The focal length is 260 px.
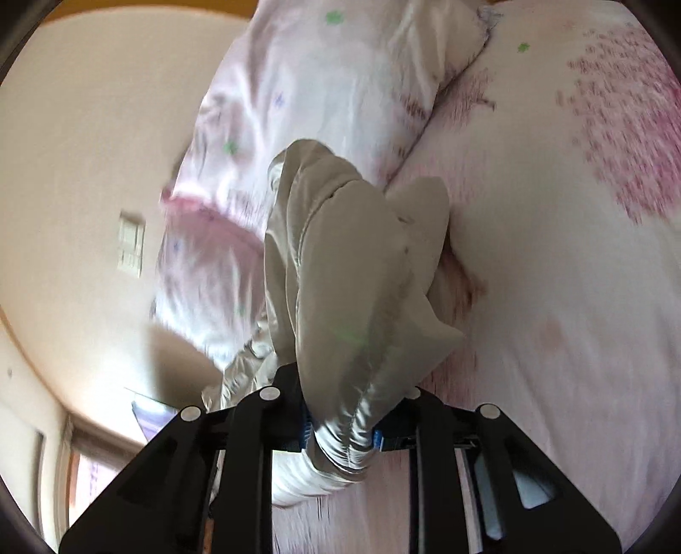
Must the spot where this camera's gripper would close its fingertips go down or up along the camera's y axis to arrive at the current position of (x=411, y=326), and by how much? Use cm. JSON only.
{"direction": "up", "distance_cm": 2.2}

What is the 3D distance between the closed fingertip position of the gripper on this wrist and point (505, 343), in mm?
105

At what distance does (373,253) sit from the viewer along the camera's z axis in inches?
3.32

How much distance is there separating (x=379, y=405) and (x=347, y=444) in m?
0.02

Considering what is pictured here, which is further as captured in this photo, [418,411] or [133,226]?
[133,226]

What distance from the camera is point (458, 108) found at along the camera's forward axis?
10.12 inches

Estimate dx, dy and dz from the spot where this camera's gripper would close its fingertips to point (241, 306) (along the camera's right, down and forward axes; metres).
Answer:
(-0.208, 0.025, 0.391)

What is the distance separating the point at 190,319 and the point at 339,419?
63.2 centimetres

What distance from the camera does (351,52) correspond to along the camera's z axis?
0.733 feet

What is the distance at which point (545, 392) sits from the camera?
101 mm

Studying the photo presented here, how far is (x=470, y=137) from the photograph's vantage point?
0.741 feet

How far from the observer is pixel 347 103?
0.27 metres

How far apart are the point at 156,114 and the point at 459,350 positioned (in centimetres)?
63.7

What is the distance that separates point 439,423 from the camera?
0.06m

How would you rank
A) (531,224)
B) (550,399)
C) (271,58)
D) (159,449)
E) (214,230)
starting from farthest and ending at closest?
(214,230) > (271,58) > (531,224) > (550,399) > (159,449)

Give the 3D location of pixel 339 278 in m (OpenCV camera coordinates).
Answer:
(0.000, 0.000, 0.082)

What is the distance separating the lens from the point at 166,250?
49.8 cm

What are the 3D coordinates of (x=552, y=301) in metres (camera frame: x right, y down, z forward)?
(0.125, 0.014, 0.117)

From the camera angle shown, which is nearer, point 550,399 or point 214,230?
point 550,399

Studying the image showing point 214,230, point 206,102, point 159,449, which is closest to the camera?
point 159,449

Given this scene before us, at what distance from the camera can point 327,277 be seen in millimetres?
84

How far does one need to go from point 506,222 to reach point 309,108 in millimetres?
261

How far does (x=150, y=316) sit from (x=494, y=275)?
91.5cm

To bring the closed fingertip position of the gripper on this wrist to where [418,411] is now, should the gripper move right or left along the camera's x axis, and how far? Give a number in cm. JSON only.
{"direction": "right", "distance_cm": 2.2}

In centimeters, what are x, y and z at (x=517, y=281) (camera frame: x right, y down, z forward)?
(11.8, 0.3, 14.5)

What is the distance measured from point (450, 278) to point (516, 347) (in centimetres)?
8.8

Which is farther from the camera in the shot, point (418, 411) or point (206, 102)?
point (206, 102)
